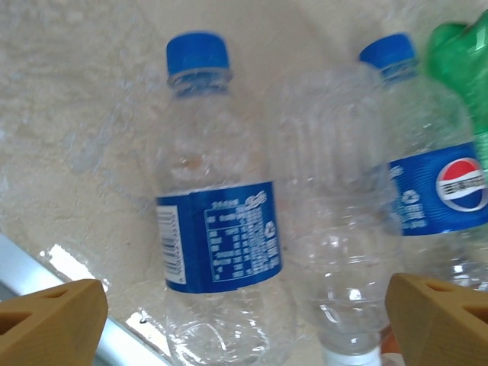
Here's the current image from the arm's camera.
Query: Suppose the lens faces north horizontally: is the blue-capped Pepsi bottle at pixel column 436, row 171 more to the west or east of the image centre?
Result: east
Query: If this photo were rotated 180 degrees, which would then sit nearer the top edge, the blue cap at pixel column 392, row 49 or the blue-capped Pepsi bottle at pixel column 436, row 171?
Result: the blue-capped Pepsi bottle
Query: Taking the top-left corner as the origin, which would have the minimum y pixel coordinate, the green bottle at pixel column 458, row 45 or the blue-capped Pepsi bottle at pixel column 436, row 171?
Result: the green bottle
